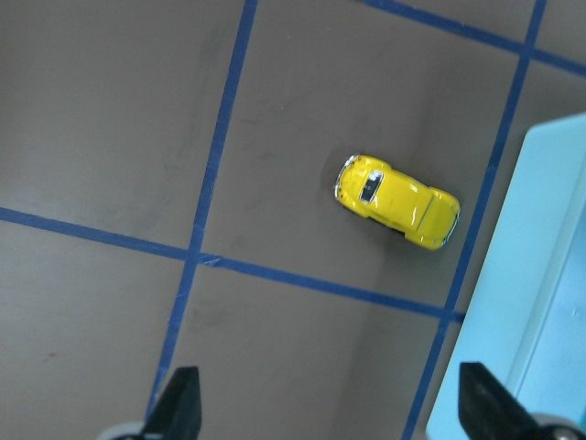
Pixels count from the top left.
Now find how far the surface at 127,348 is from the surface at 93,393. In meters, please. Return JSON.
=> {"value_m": 0.051}
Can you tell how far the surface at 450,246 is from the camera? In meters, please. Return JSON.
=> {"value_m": 0.385}
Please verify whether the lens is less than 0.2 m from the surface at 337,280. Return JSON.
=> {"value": false}
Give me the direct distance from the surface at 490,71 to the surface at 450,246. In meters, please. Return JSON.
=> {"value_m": 0.155}
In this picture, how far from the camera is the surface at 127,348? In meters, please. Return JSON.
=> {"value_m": 0.366}
